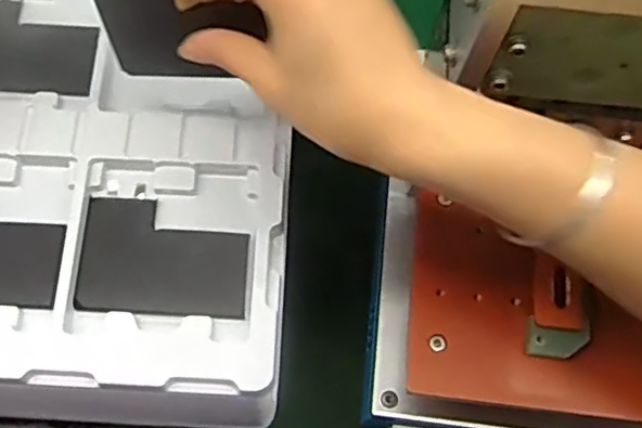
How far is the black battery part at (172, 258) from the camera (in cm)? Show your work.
Edge pixels: (79, 258), (248, 258)
True size ≈ 9.0 cm
Size in the image = 248 - 79 = 169 px
Focal length ≈ 660 px
Distance from the camera = focal length * true size / size in the image = 660 * 9.0 / 169 = 35.1 cm
